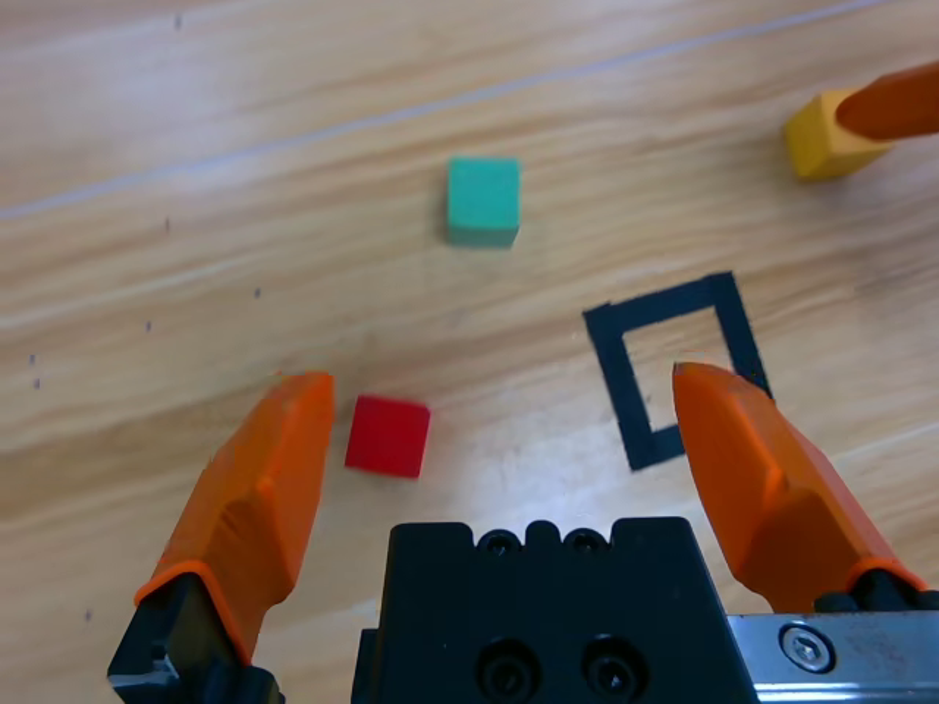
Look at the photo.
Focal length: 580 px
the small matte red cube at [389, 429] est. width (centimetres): 4
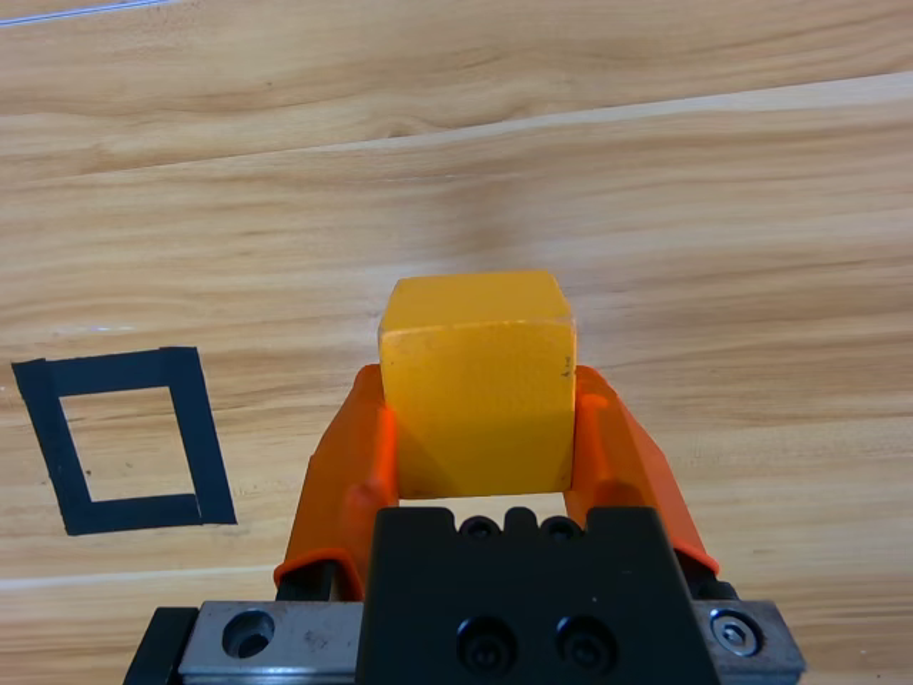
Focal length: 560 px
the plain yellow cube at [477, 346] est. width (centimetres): 4
